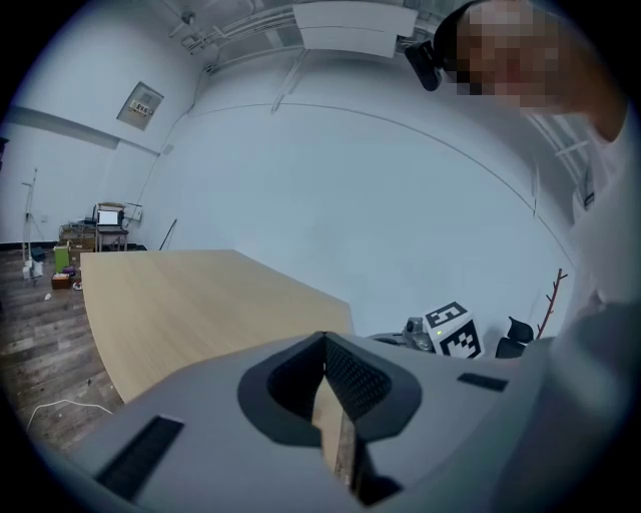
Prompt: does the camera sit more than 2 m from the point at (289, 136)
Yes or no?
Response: no

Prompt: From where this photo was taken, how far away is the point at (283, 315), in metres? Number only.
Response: 0.568

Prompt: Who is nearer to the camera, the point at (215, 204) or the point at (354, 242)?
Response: point at (354, 242)

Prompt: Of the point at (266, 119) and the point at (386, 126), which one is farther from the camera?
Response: point at (266, 119)

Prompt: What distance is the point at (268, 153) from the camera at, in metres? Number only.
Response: 1.030

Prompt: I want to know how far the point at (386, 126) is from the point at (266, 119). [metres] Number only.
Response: 0.997

